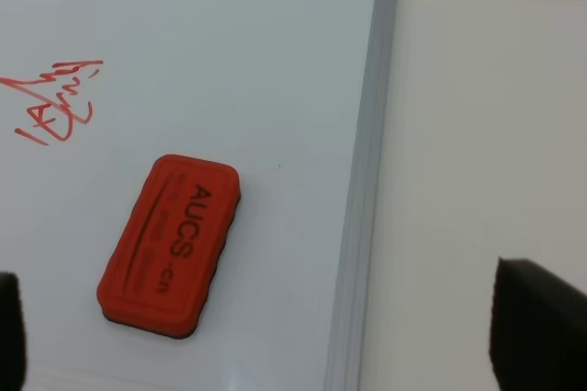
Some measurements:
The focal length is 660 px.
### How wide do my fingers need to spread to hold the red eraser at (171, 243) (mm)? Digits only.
59

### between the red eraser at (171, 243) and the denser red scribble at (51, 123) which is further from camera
denser red scribble

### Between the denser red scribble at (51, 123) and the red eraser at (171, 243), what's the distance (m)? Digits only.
0.153

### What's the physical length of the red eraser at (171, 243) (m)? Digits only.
0.112

